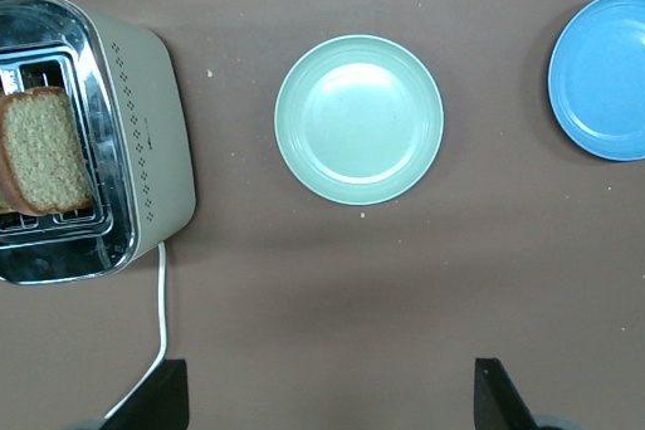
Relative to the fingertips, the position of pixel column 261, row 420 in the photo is lower.
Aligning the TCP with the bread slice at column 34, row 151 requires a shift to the left.
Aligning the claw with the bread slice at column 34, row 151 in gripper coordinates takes 25.9 cm to the left and 6.9 cm up.
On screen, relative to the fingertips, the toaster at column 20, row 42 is higher.
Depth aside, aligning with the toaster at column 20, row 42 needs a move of 27.7 cm to the left and 16.0 cm up.
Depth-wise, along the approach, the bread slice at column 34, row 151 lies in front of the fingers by 23.6 cm.
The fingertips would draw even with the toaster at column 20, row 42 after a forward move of 25.4 cm.
